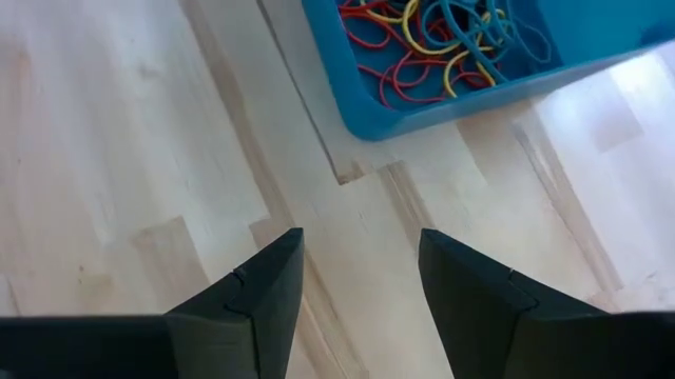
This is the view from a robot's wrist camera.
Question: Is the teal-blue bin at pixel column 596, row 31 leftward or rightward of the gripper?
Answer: right

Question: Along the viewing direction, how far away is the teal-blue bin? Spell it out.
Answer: nine inches

